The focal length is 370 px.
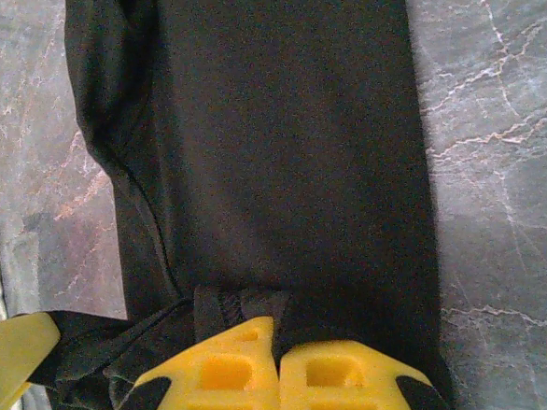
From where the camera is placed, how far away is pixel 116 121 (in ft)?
0.61

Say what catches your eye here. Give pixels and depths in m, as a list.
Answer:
- black t-shirt [277,137]: 0.135 m

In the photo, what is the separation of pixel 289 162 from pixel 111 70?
100 millimetres

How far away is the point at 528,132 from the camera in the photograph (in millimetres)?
94

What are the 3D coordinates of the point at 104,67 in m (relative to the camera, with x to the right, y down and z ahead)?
(-0.078, -0.064, 0.168)

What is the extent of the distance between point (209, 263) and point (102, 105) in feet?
0.30

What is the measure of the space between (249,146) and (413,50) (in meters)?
0.07

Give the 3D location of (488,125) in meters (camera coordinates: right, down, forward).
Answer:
(0.060, -0.022, 0.099)

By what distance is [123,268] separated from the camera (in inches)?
8.50

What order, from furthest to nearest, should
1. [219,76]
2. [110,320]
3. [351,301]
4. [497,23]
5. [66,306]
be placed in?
[66,306] > [110,320] > [219,76] > [351,301] > [497,23]

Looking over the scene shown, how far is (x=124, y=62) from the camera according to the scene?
168 mm

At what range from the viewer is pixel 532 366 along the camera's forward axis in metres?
0.10

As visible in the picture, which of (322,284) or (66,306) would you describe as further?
(66,306)

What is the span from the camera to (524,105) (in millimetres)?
94

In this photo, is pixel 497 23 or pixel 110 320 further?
pixel 110 320

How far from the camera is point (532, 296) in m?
0.10

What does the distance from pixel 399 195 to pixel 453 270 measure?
0.03 metres

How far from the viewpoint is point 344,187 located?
0.12 meters
